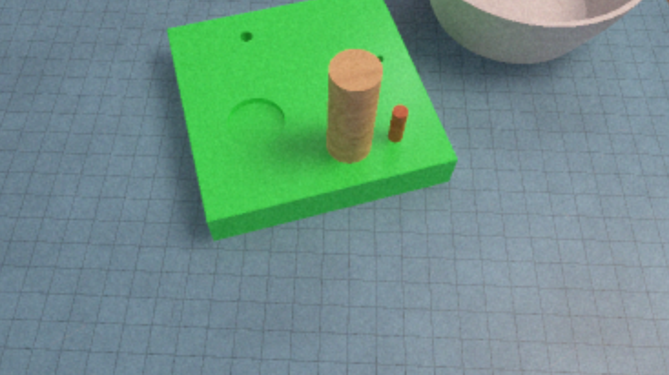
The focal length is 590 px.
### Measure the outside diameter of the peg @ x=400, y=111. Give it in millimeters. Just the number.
8

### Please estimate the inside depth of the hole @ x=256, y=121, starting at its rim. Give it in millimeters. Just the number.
4

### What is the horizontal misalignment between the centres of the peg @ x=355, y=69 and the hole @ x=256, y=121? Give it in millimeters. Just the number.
49

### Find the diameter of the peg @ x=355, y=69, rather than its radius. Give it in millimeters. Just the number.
22

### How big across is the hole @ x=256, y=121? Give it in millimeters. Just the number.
30

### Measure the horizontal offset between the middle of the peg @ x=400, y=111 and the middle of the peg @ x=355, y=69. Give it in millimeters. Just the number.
24

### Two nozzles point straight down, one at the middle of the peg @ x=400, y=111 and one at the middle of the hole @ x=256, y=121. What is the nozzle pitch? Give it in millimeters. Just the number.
71

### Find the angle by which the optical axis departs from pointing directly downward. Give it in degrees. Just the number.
28

